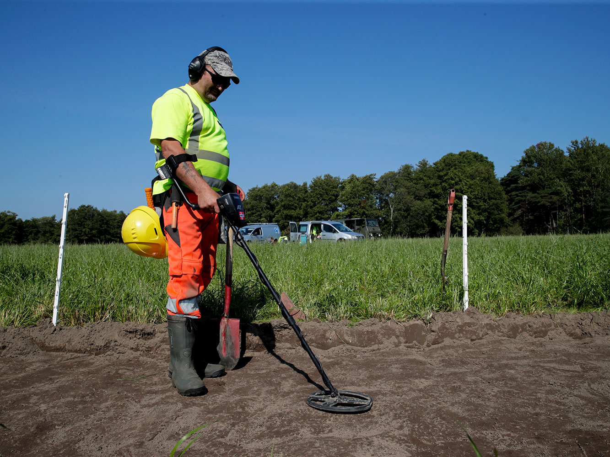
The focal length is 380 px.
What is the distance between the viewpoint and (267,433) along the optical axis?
1.84 m

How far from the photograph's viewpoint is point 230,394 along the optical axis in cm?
236

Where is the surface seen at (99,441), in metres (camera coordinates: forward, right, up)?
(1.81, -0.96, -0.99)

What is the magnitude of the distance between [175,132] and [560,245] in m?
7.22

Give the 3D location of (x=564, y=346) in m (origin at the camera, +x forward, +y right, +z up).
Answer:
(3.17, 2.17, -0.99)

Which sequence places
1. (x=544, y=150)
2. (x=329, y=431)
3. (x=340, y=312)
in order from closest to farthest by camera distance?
(x=329, y=431) → (x=340, y=312) → (x=544, y=150)

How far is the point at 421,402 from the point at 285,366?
110 centimetres

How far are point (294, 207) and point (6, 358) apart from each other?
60.0 meters

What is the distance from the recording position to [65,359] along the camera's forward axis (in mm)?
3119

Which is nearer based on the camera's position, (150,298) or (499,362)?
(499,362)

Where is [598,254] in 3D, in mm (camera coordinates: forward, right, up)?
(5270, 4107, -362)

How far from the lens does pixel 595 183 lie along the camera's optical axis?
45.8 m

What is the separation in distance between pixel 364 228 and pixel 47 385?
24.6 metres

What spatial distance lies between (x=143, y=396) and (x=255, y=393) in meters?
0.67

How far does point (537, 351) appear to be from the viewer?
306 centimetres

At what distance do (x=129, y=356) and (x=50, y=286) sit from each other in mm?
1955

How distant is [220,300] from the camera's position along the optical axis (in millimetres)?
3994

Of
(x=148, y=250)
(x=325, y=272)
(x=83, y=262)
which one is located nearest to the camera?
(x=148, y=250)

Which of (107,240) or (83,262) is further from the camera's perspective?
(107,240)

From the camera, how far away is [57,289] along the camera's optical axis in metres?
3.68

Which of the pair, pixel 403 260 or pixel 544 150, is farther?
pixel 544 150

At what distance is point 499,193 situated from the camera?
5636 centimetres

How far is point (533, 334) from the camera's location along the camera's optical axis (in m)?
3.48
